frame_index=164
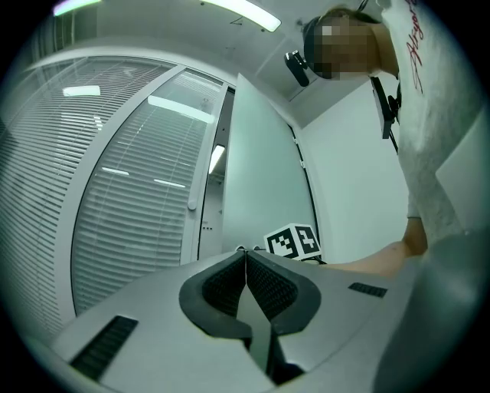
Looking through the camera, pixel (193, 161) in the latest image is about 45.9 cm away.
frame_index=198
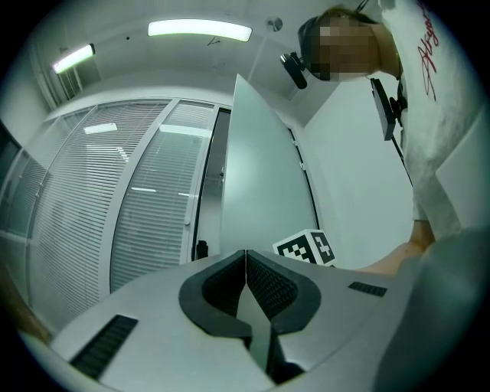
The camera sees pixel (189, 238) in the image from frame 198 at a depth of 51.4 cm.
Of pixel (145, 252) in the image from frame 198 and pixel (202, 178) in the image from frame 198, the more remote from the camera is pixel (202, 178) in the image from frame 198.
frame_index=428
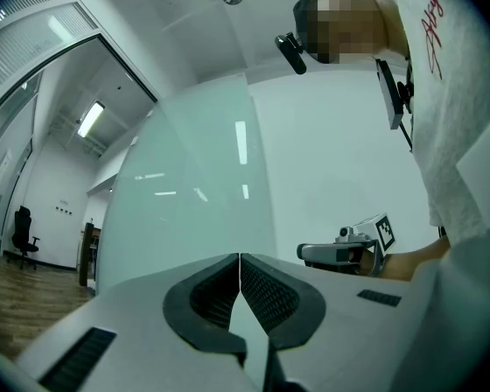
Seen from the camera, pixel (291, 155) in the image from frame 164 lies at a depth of 96.0 cm.
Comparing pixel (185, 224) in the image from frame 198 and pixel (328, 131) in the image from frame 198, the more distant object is pixel (328, 131) in the image from frame 198.
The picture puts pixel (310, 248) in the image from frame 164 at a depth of 18.1 cm.
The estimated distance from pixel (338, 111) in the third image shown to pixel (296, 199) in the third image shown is 69.8 cm.
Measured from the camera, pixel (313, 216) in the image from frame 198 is 80.6 cm away.
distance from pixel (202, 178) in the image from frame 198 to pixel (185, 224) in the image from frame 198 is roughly 27.3 cm
